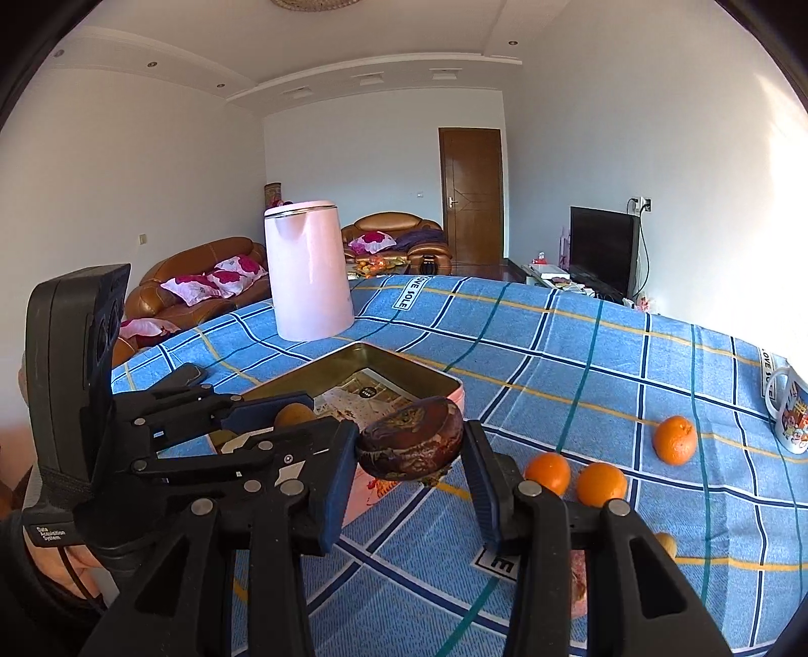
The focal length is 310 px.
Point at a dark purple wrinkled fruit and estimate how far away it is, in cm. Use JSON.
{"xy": [412, 445], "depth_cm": 9.8}
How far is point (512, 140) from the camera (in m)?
3.287
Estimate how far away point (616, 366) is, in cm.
32.8
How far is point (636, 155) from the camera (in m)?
1.122
